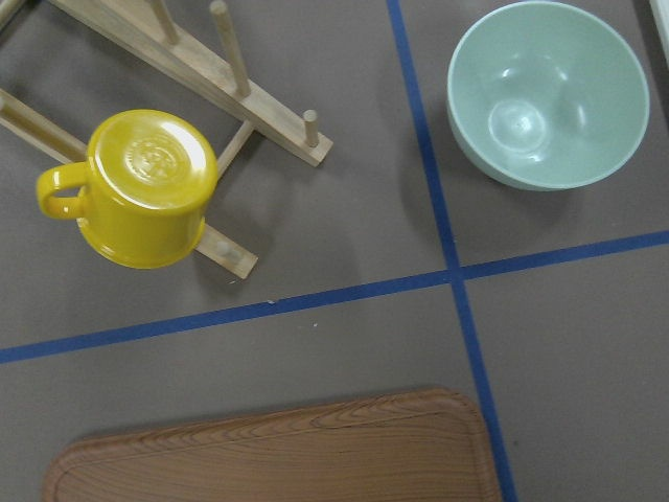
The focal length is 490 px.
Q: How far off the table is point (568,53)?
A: 1.5 inches
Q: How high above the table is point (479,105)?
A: 0.7 inches
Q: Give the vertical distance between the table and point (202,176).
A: 3.8 inches
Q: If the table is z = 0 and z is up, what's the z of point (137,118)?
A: 4.2 inches
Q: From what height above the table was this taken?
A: 14.0 inches
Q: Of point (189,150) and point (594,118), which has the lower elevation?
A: point (594,118)
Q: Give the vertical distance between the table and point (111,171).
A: 4.5 inches
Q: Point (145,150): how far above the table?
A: 4.2 inches
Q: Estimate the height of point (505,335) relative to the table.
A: 0.0 inches
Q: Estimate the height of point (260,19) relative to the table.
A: 0.0 inches
